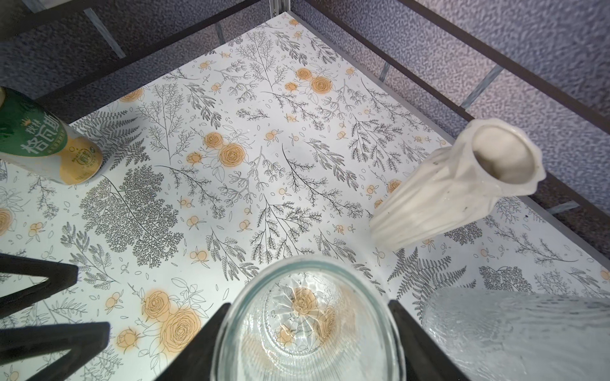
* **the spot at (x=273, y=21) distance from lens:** 17.7 inches
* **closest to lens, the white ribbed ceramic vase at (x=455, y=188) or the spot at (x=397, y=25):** the white ribbed ceramic vase at (x=455, y=188)
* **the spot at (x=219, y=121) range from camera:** 13.7 inches
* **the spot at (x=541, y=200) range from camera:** 13.6 inches
